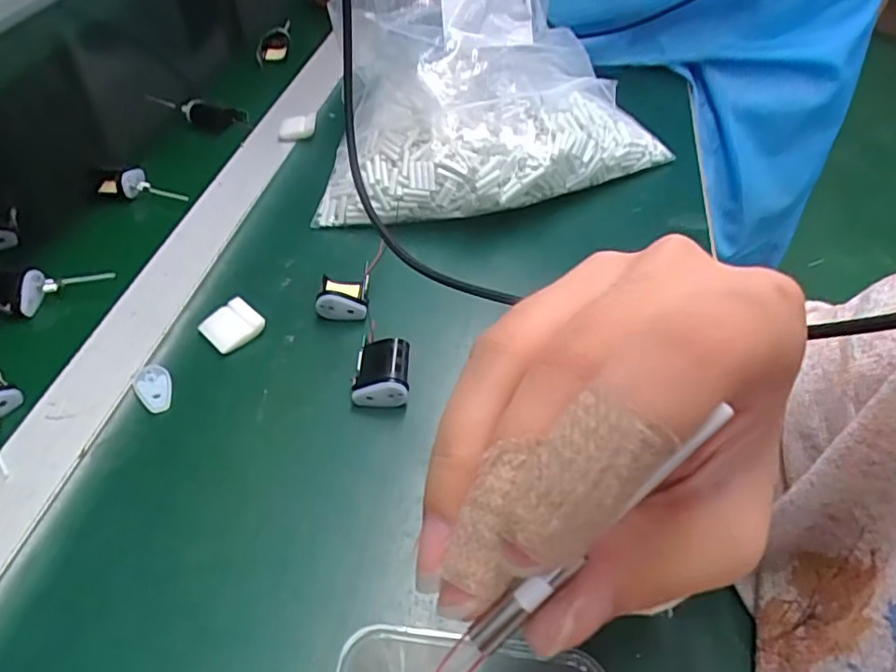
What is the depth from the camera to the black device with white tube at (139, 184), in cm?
53.5
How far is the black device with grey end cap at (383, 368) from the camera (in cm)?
39.9
